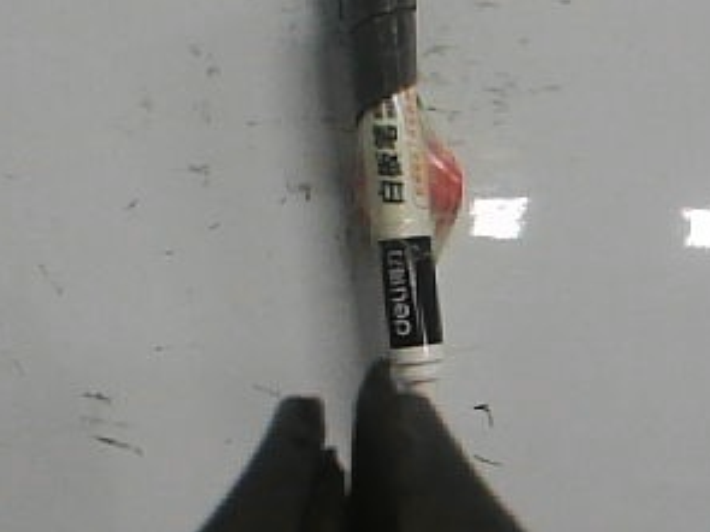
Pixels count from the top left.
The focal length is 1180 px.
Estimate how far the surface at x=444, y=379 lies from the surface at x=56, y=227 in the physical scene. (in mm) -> That's roughly 116 mm.
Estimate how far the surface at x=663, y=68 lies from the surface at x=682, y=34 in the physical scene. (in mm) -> That's roughly 11 mm.
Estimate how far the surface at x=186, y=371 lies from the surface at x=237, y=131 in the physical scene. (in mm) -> That's roughly 68 mm.
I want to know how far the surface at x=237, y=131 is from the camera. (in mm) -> The surface at x=237, y=131 sits about 329 mm away.
